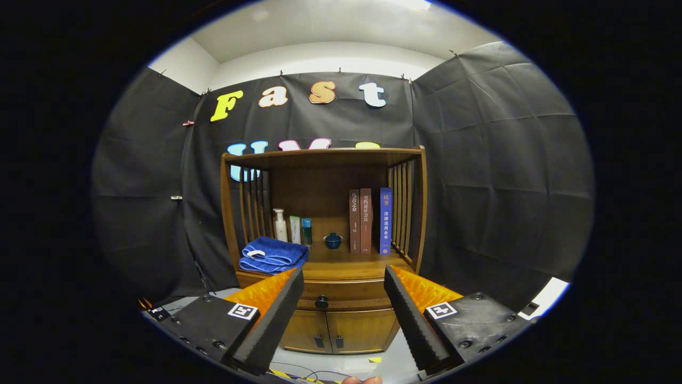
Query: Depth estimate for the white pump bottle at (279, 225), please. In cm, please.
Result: 65.2 centimeters
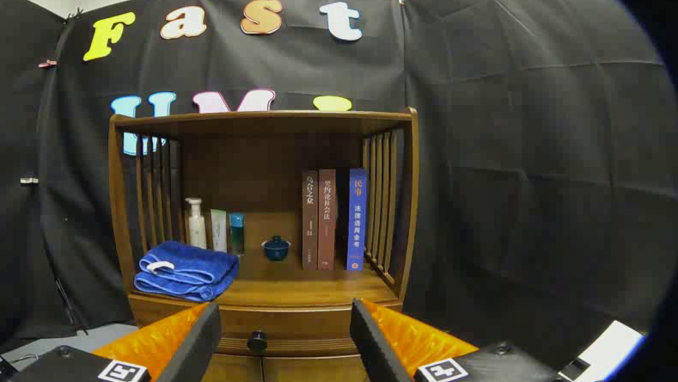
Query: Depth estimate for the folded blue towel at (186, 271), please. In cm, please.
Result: 46.3 centimeters
